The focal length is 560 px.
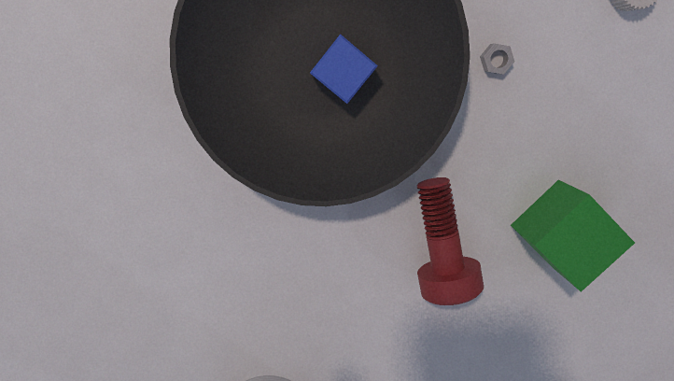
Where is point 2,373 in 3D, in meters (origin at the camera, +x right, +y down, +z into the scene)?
(-0.216, 0.119, 0.365)

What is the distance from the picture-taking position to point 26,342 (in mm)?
361

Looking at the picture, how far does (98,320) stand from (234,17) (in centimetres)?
20.8

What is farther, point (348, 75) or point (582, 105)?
point (582, 105)

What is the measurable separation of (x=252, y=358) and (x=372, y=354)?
7.8 cm

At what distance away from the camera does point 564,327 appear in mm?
373

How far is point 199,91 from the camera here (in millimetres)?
303

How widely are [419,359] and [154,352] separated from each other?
17.3 cm

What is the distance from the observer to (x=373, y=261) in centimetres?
35.8

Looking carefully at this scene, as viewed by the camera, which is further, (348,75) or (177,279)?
(177,279)

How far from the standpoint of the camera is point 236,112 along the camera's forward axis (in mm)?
320

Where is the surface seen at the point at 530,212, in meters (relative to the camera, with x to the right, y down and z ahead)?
(0.119, 0.014, 0.347)

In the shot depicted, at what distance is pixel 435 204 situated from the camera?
0.324 metres

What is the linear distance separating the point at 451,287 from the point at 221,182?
0.491 feet

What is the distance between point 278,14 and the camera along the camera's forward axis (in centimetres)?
31.9

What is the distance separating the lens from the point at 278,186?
30.9cm
